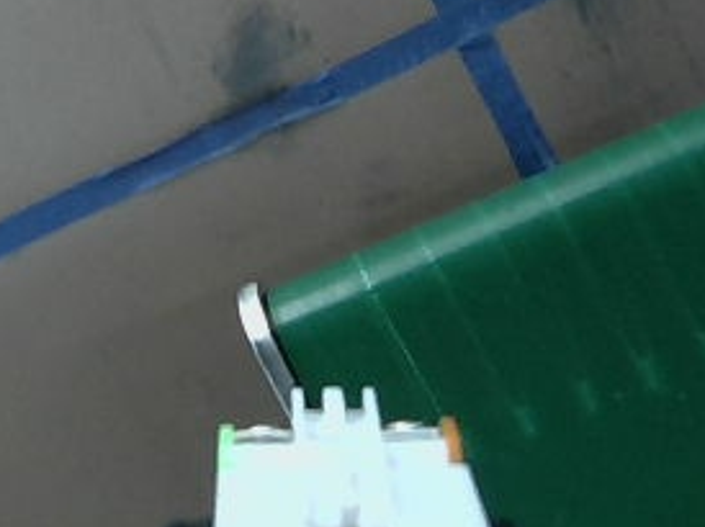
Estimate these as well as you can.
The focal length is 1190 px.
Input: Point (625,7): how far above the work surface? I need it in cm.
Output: It's 0 cm up.
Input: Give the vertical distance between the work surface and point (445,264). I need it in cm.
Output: It's 7 cm up.
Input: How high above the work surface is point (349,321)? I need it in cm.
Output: It's 7 cm up.
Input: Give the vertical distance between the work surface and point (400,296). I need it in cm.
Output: Its height is 7 cm.
